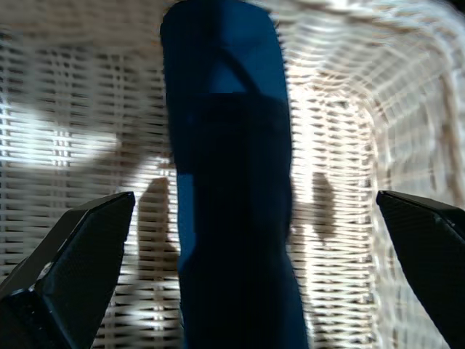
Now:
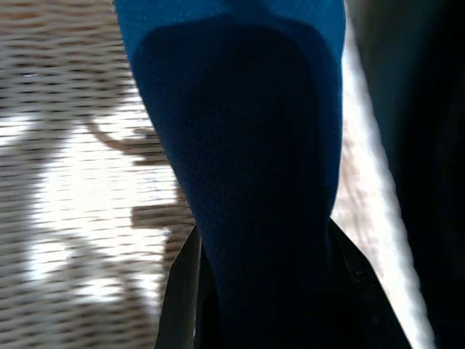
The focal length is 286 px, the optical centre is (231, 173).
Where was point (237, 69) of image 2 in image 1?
moved
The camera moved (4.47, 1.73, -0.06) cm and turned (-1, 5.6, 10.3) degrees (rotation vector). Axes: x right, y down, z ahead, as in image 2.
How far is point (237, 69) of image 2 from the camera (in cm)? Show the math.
Match in image 1: it moved, so can't triangulate
Estimated depth ≈ 6.1 cm
